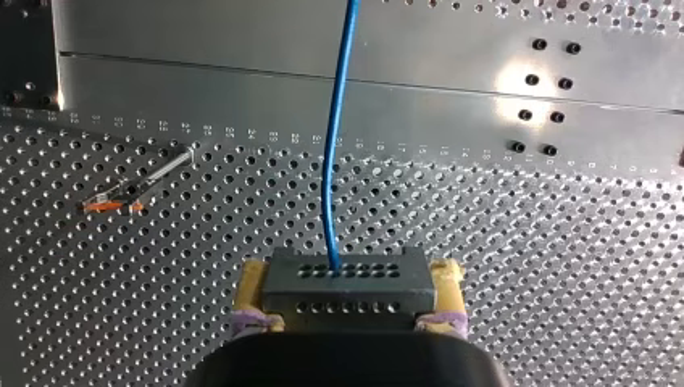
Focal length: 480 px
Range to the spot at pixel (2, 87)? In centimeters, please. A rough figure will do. 41 centimeters
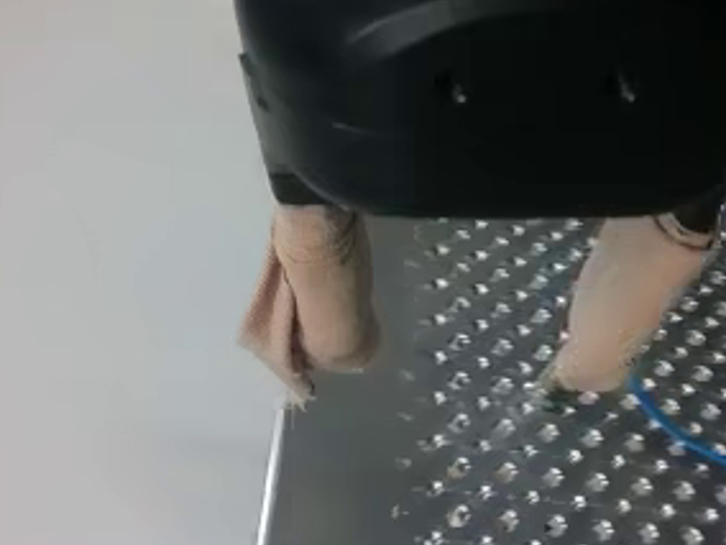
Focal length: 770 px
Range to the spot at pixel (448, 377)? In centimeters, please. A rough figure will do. 33 centimeters
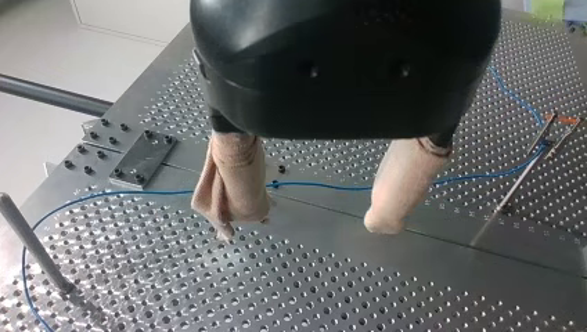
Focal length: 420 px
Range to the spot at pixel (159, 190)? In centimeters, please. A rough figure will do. 55 centimeters
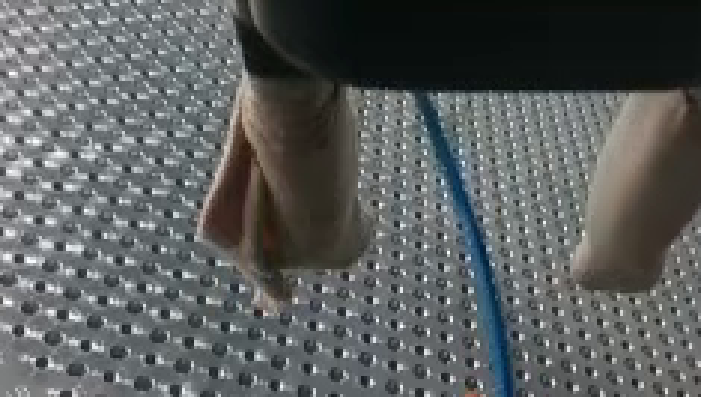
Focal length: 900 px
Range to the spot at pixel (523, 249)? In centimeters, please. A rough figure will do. 57 centimeters
